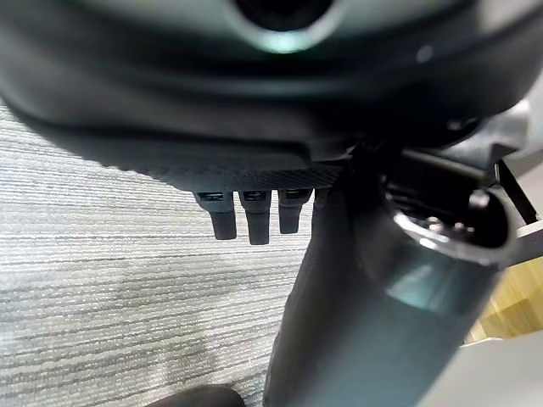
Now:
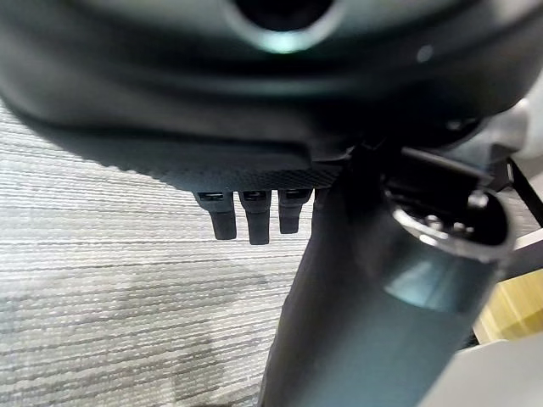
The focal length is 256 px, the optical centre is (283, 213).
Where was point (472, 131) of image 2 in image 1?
on the gripper
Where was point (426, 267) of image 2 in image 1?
moved
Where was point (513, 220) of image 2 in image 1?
on the gripper
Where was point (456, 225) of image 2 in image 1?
on the gripper
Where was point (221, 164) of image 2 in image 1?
on the gripper
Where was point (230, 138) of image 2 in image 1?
on the gripper
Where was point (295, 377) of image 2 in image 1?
on the gripper
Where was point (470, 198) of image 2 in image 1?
on the gripper
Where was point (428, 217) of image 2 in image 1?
on the gripper
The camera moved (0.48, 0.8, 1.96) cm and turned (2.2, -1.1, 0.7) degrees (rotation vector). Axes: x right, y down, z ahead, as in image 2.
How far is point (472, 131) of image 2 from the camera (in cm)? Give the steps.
Same point in image 1: it moves with the camera, so can't triangulate
Depth by eye ≈ 5.8 cm
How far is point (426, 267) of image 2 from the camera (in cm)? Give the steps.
Same point in image 1: it moved, so can't triangulate
Depth by eye ≈ 5.6 cm
